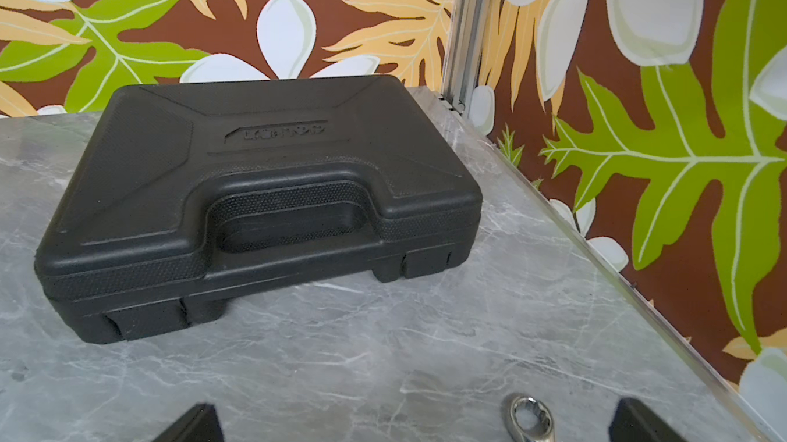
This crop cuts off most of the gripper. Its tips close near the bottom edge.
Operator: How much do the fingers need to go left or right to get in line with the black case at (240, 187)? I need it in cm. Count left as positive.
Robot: 9.7
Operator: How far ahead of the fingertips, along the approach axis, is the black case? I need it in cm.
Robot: 14.2
